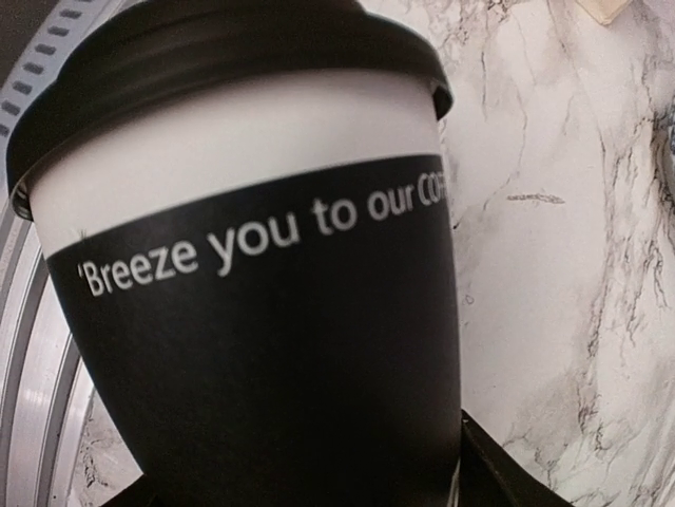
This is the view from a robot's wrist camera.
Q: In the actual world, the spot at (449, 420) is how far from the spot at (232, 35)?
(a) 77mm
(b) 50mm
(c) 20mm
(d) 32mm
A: a
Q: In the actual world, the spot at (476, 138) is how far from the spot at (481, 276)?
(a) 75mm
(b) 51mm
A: b
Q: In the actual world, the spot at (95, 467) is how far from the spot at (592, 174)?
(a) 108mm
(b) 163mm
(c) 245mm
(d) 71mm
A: c
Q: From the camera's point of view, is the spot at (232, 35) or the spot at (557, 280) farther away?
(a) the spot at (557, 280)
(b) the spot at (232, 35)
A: a
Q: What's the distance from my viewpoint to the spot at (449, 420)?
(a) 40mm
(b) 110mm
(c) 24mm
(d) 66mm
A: d
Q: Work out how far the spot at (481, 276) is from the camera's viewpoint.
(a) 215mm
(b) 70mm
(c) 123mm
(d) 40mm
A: c
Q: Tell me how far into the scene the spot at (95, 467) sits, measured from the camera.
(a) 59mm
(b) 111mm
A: b
